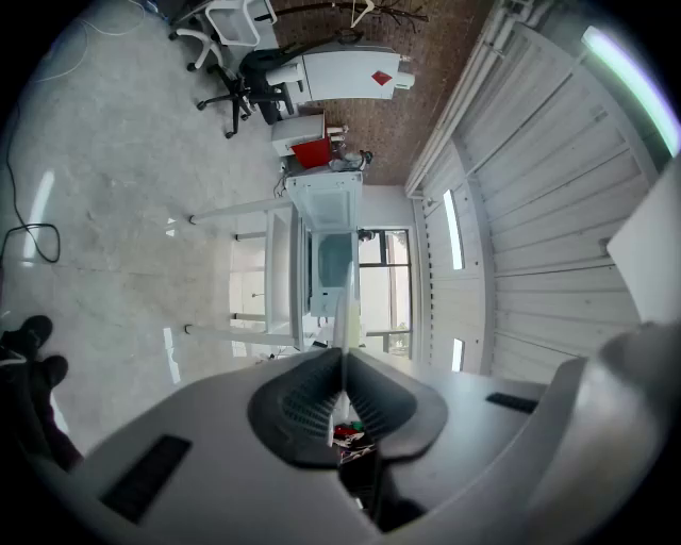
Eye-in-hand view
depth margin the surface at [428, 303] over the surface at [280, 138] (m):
1.45
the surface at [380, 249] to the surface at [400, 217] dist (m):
0.84
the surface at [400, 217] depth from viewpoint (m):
3.30
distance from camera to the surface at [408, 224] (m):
3.29
